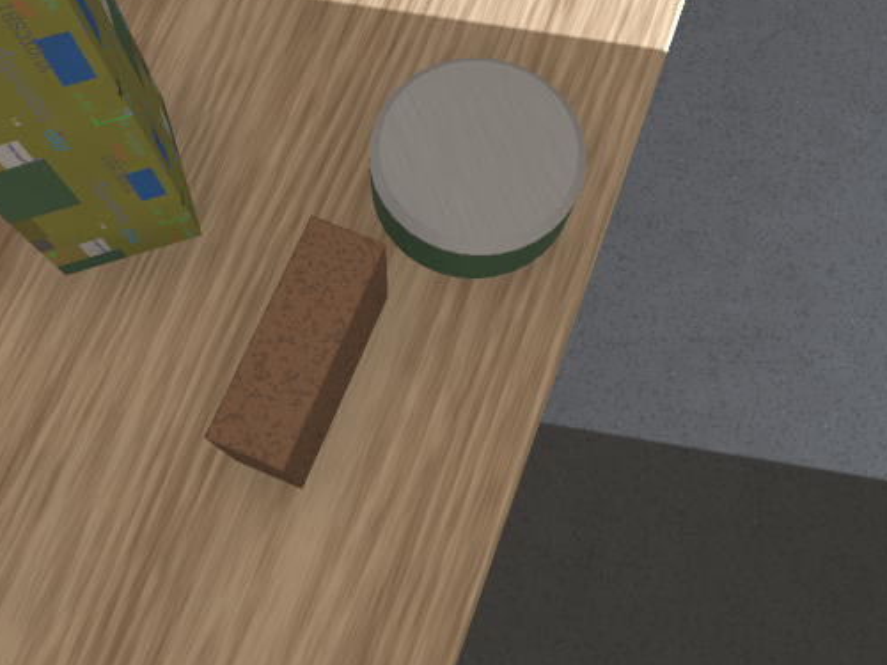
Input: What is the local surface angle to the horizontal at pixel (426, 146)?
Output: 0°
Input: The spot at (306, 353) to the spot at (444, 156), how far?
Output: 3.9 inches
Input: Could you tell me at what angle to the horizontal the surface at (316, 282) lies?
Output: 0°
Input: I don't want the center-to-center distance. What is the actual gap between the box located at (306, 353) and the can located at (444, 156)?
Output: 0.7 inches
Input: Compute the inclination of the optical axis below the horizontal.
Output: 73°
